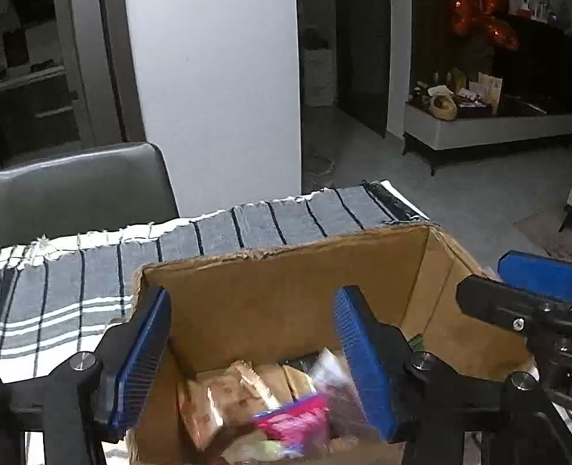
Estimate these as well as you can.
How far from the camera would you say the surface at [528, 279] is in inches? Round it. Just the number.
6

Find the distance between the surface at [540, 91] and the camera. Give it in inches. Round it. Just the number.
93

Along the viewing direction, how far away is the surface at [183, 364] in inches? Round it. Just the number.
12

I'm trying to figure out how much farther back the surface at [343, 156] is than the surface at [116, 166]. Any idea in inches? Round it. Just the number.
75

